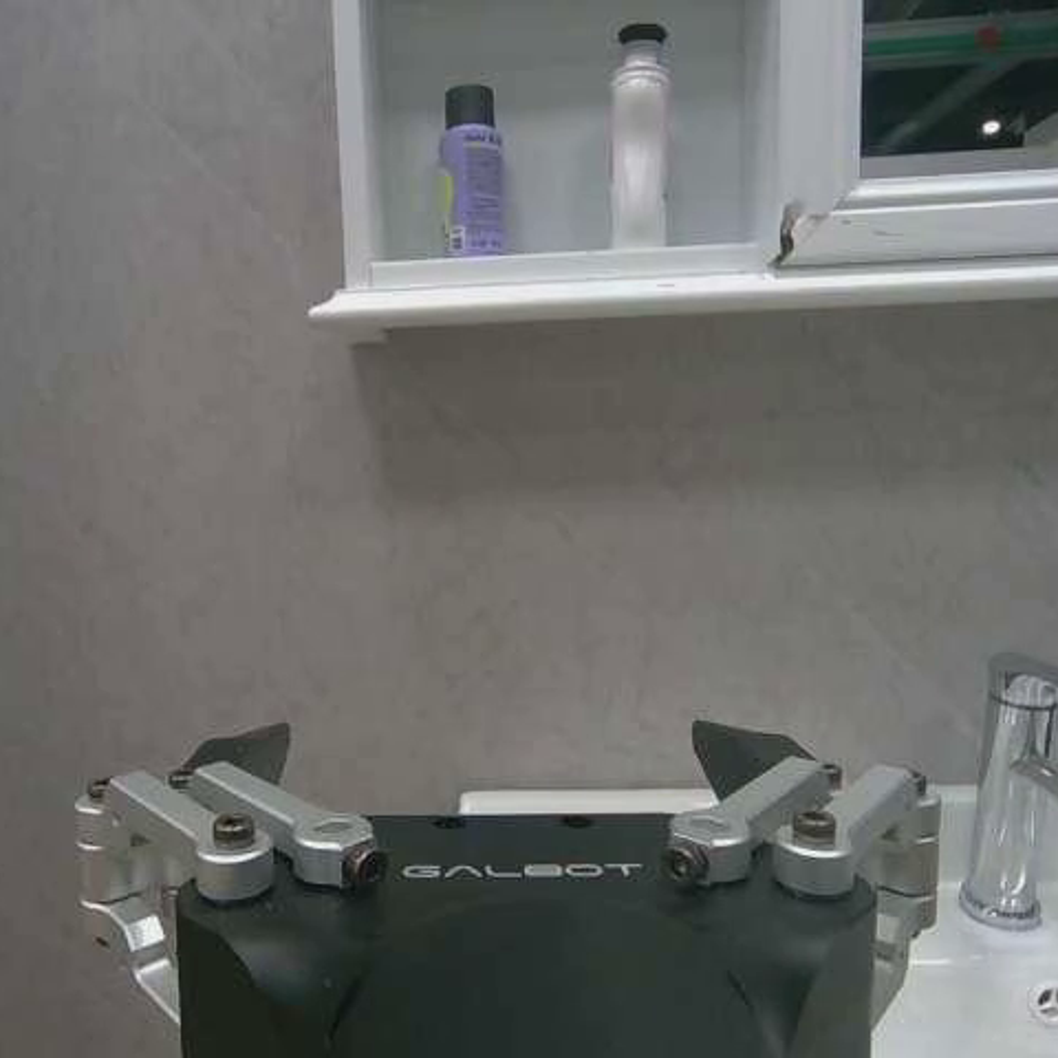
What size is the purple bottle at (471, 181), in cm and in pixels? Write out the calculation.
True size ≈ 11.2 cm
Opposite edges: (467, 84), (474, 254)
Size in pixels = √((474 − 467)² + (254 − 84)²) = 170 px
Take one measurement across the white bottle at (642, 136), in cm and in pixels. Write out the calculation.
True size ≈ 3.6 cm
Opposite edges: (611, 135), (668, 137)
Size in pixels = √((668 − 611)² + (137 − 135)²) = 57 px
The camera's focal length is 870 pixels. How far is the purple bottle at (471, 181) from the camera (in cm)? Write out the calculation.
Depth = focal length × true size ÷ size in pixels = 870 × 11.2 ÷ 170 = 57.3 cm
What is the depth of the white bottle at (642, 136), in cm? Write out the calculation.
Depth = focal length × true size ÷ size in pixels = 870 × 3.6 ÷ 57 = 54.9 cm
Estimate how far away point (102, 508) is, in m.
0.691
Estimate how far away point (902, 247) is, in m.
0.512
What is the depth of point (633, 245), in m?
0.559
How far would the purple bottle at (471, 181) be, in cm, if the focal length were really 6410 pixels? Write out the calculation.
Depth = focal length × true size ÷ size in pixels = 6410 × 11.2 ÷ 170 = 422.3 cm
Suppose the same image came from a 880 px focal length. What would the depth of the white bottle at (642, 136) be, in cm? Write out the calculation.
Depth = focal length × true size ÷ size in pixels = 880 × 3.6 ÷ 57 = 55.6 cm
